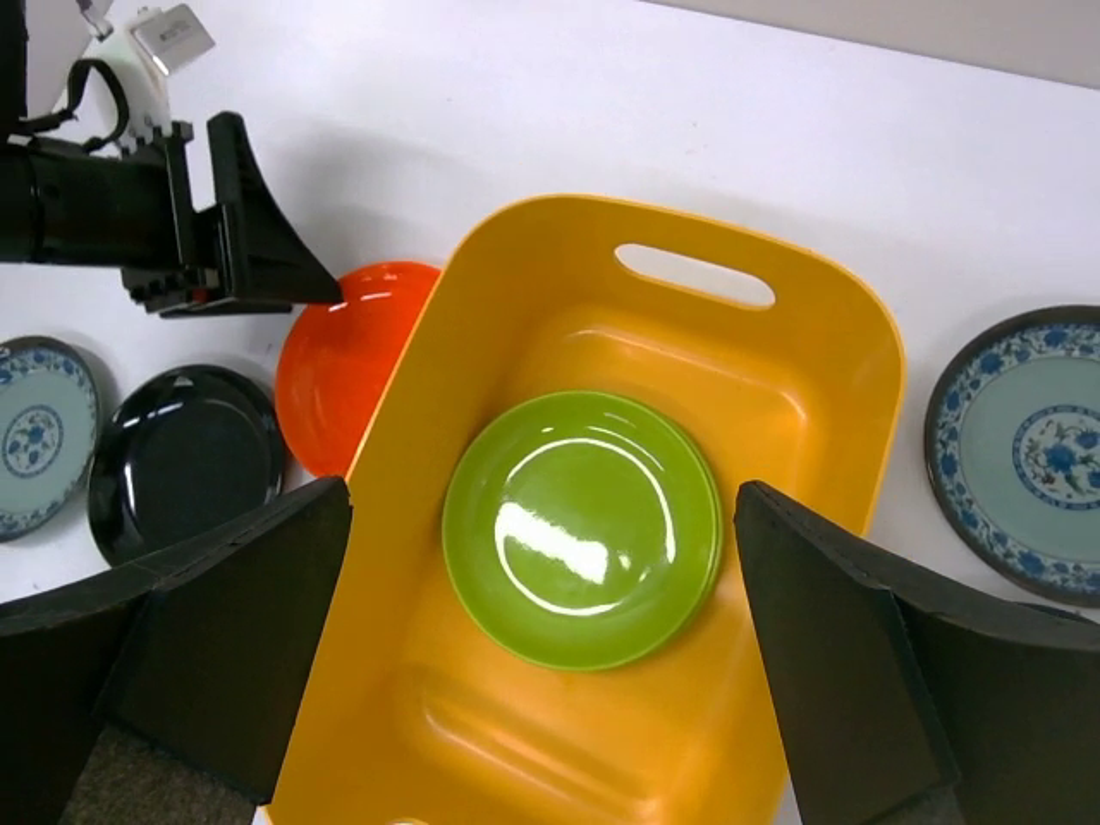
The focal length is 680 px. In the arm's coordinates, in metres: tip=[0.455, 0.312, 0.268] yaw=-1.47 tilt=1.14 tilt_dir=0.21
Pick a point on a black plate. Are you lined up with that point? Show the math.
Black plate: pixel (193, 451)
Spot straight below the gripper: (655, 550)
Gap right in the image ≈ -0.307 m
Gap up in the image ≈ 0.067 m
Image right, in the arm's axes = (cos(yaw), sin(yaw)) = (cos(-1.47), sin(-1.47)) = (0.101, -0.995)
Image up, in the arm's axes = (-sin(yaw), cos(yaw)) = (0.995, 0.101)
Move = gap right · image right + gap up · image up = -0.307 · (0.101, -0.995) + 0.067 · (0.995, 0.101) = (0.036, 0.312) m
Target = tip + move = (0.455, 0.312) + (0.036, 0.312) = (0.491, 0.624) m
Length of the move = √(0.036² + 0.312²) = 0.314 m
Lined up (within 0.02 m)? 0.314 ≥ 0.02, so no
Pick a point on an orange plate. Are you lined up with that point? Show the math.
Orange plate: pixel (341, 351)
Spot straight below the gripper: (655, 550)
Gap right in the image ≈ -0.202 m
Gap up in the image ≈ 0.130 m
Image right, in the arm's axes = (cos(yaw), sin(yaw)) = (cos(-1.47), sin(-1.47)) = (0.101, -0.995)
Image up, in the arm's axes = (-sin(yaw), cos(yaw)) = (0.995, 0.101)
Move = gap right · image right + gap up · image up = -0.202 · (0.101, -0.995) + 0.130 · (0.995, 0.101) = (0.109, 0.214) m
Target = tip + move = (0.455, 0.312) + (0.109, 0.214) = (0.564, 0.526) m
Length of the move = √(0.109² + 0.214²) = 0.240 m
Lined up (within 0.02 m)? 0.240 ≥ 0.02, so no
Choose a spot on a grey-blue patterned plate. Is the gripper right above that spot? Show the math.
Grey-blue patterned plate: pixel (1014, 411)
Spot straight below the gripper: (655, 550)
Gap right in the image ≈ 0.190 m
Gap up in the image ≈ 0.070 m
Image right, in the arm's axes = (cos(yaw), sin(yaw)) = (cos(-1.47), sin(-1.47)) = (0.101, -0.995)
Image up, in the arm's axes = (-sin(yaw), cos(yaw)) = (0.995, 0.101)
Move = gap right · image right + gap up · image up = 0.190 · (0.101, -0.995) + 0.070 · (0.995, 0.101) = (0.089, -0.182) m
Target = tip + move = (0.455, 0.312) + (0.089, -0.182) = (0.544, 0.130) m
Length of the move = √(0.089² + (-0.182)²) = 0.203 m
Lined up (within 0.02 m)? 0.203 ≥ 0.02, so no
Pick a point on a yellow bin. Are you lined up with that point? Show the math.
Yellow bin: pixel (425, 726)
Spot straight below the gripper: (655, 550)
Gap right in the image ≈ -0.132 m
Gap up in the image ≈ -0.096 m
Image right, in the arm's axes = (cos(yaw), sin(yaw)) = (cos(-1.47), sin(-1.47)) = (0.101, -0.995)
Image up, in the arm's axes = (-sin(yaw), cos(yaw)) = (0.995, 0.101)
Move = gap right · image right + gap up · image up = -0.132 · (0.101, -0.995) + (-0.096) · (0.995, 0.101) = (-0.109, 0.122) m
Target = tip + move = (0.455, 0.312) + (-0.109, 0.122) = (0.346, 0.434) m
Length of the move = √((-0.109)² + 0.122²) = 0.164 m
Lined up (within 0.02 m)? 0.164 ≥ 0.02, so no
